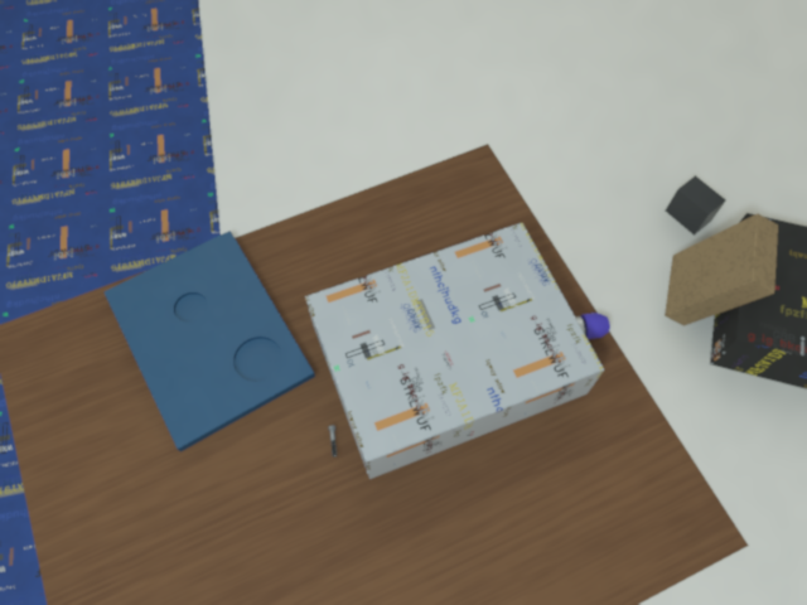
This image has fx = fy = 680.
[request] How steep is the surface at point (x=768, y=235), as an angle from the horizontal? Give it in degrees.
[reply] About 25°
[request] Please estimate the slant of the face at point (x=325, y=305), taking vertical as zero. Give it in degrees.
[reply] About 90°
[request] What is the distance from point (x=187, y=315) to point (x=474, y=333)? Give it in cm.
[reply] About 24.9 centimeters
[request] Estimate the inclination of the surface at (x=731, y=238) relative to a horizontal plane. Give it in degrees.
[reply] About 65°
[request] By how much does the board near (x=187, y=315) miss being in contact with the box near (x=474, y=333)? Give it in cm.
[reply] About 1.3 centimeters
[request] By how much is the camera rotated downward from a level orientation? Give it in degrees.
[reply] About 63°
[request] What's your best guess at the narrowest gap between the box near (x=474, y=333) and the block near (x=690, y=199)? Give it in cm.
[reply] About 15.4 centimeters
